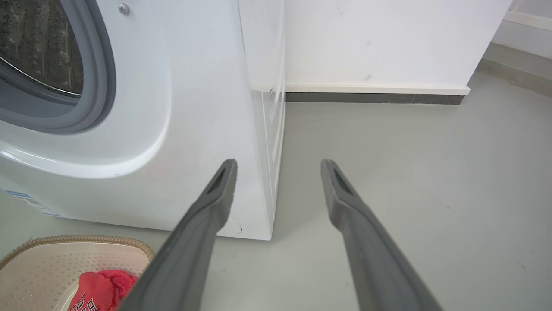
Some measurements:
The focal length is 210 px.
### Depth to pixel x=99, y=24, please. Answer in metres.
Pixel x=99, y=24 sits about 0.19 m away.

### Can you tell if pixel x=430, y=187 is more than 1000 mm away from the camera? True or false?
False

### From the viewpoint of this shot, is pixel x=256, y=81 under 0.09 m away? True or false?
False

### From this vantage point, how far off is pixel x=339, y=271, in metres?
Pixel x=339, y=271 sits about 0.44 m away.

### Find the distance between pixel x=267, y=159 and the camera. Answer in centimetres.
That's 32 cm.

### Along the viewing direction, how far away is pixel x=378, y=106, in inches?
Close to 33 in.

